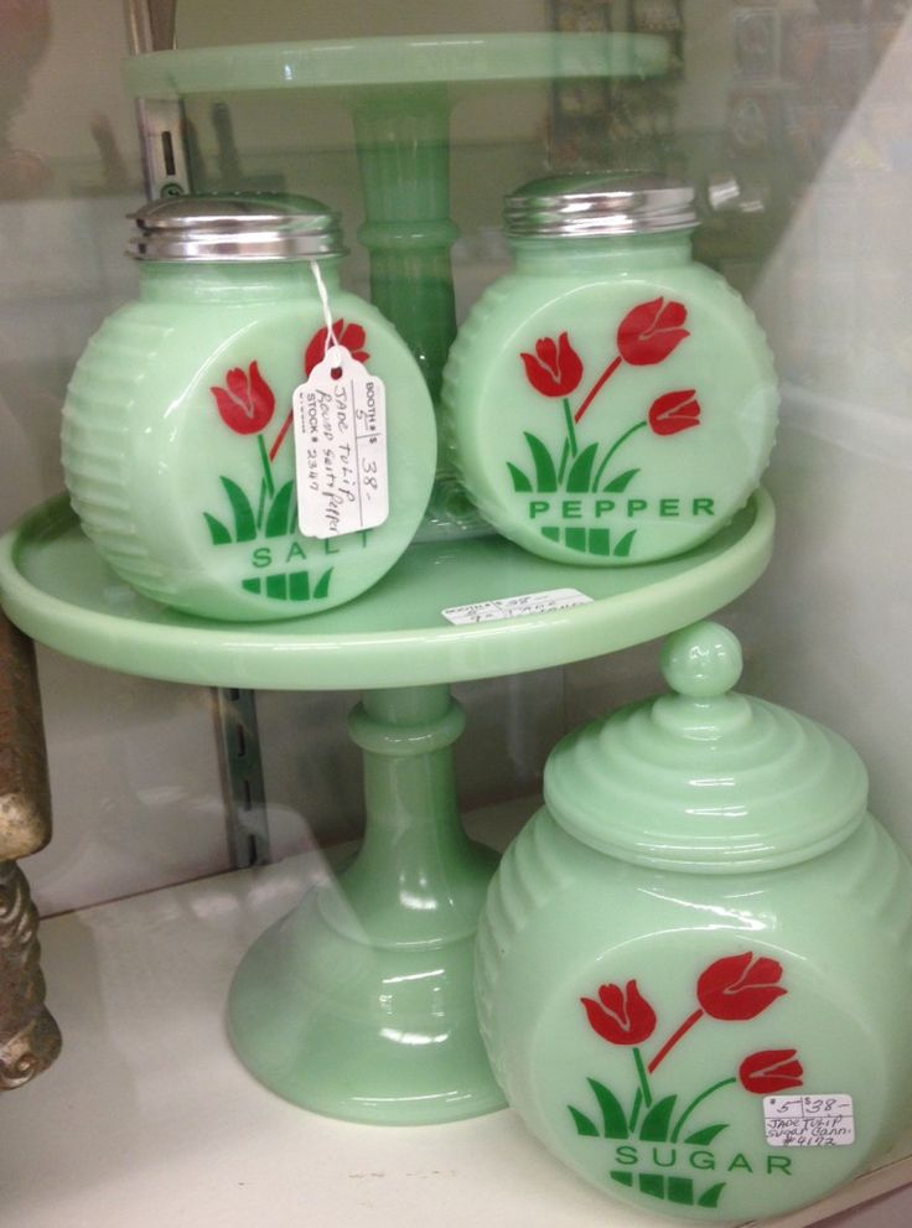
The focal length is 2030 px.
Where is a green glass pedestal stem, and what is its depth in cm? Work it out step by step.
Position in the image: (415, 249)
Endpoints: (393, 89), (449, 535)
Size in the image = √((449 − 393)² + (535 − 89)²) = 450 px
Physical size ≈ 15.6 cm
Distance = focal length × physical size / size in the image = 2030 × 15.6 / 450 = 70.4 cm
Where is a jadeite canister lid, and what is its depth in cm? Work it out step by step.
Position in the image: (705, 773)
Endpoints: (549, 763), (866, 781)
Size in the image = √((866 − 549)² + (781 − 763)²) = 318 px
Physical size ≈ 10.1 cm
Distance = focal length × physical size / size in the image = 2030 × 10.1 / 318 = 64.5 cm
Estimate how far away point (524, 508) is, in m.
0.672
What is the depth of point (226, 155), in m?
0.749
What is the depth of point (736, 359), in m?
0.663
